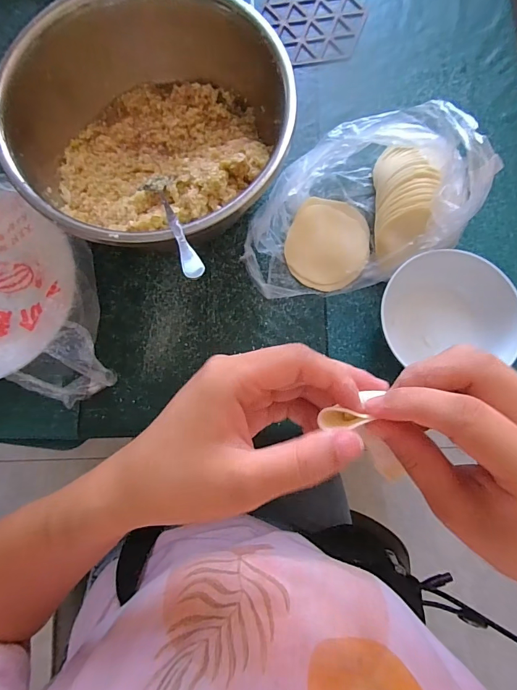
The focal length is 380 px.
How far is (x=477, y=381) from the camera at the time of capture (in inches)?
6.33

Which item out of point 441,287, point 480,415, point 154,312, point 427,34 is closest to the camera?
point 480,415

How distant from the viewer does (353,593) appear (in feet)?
0.829

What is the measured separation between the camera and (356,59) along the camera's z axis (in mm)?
454

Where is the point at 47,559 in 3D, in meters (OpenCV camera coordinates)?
(-0.106, 0.107, 0.193)

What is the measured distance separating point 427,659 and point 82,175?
1.562 feet

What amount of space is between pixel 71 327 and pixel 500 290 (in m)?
0.399

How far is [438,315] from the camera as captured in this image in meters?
0.369

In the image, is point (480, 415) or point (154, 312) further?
point (154, 312)

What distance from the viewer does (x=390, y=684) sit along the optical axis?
8.13 inches

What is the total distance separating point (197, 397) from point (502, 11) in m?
0.619

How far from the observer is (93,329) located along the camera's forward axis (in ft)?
1.217

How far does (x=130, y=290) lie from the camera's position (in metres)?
0.408

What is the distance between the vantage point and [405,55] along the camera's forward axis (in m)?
0.453

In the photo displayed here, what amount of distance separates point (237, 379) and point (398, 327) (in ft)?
0.834

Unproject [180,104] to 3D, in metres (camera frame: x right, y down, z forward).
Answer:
(-0.086, -0.264, 0.412)

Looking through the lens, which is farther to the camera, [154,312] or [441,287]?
[154,312]

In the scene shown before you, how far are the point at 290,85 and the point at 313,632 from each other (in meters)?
0.407

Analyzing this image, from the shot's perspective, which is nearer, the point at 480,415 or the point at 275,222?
the point at 480,415

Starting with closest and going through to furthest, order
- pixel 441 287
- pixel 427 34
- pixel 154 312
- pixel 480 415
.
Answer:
pixel 480 415 → pixel 441 287 → pixel 154 312 → pixel 427 34

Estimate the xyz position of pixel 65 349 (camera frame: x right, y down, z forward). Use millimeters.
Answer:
(-176, 4, 346)

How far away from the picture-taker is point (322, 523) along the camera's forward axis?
545 mm

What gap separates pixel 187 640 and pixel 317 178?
413 millimetres
